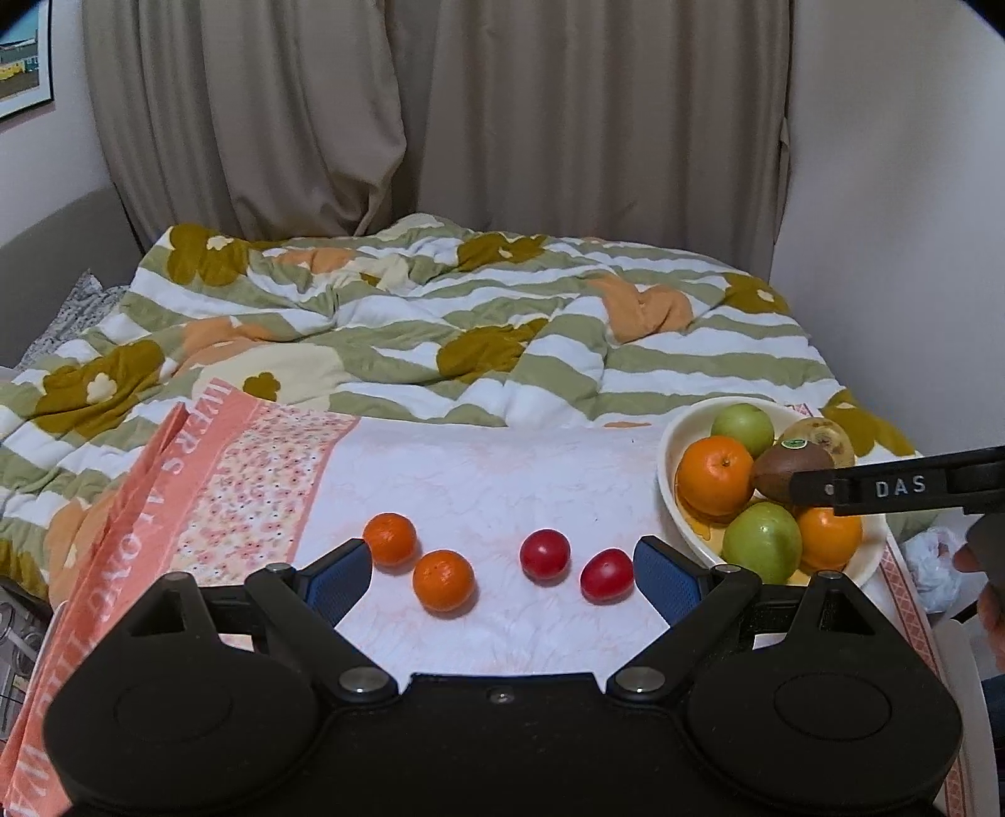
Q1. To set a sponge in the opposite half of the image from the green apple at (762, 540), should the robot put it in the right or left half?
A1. left

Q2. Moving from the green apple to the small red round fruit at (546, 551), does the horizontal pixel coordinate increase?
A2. no

